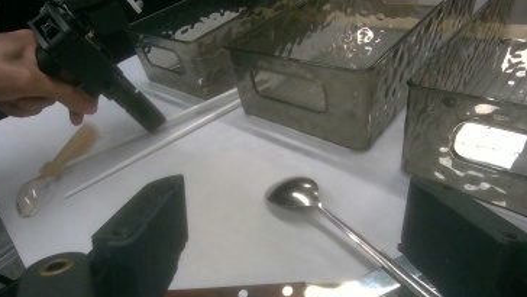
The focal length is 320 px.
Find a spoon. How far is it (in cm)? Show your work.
Position in the image: (32, 190)
Endpoints: (17, 212), (90, 125)
Size in pixels = sqrt((90 - 17)^2 + (212 - 125)^2) = 114 px
Real size ≈ 12.4 cm
Depth = focal length * real size / size in pixels = 320 * 12.4 / 114 = 34.8 cm
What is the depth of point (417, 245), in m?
0.093
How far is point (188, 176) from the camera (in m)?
0.292
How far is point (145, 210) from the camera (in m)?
0.075
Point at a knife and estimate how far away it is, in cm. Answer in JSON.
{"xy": [359, 291], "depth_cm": 17.7}
